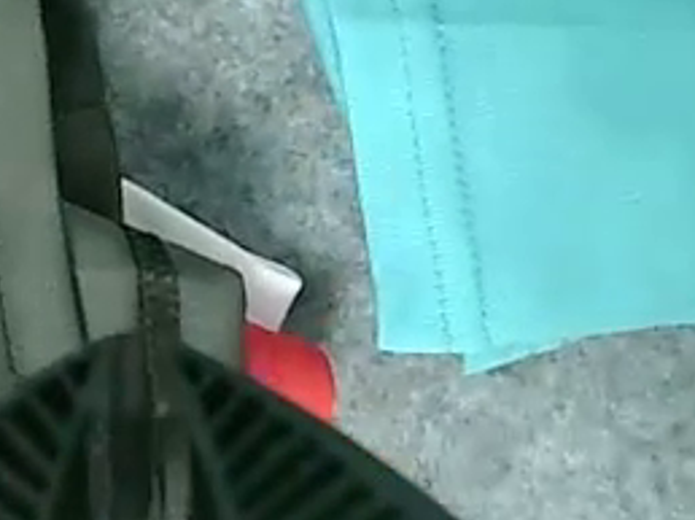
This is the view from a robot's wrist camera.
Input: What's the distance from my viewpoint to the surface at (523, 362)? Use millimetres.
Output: 231 mm.
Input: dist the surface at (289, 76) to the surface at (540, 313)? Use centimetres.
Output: 6.1 cm.
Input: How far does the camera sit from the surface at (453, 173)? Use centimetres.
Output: 21.3 cm.
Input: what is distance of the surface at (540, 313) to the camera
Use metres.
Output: 0.219 m.
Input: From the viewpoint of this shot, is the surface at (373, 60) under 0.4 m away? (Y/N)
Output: Y.
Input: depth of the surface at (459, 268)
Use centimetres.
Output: 21.7 cm.
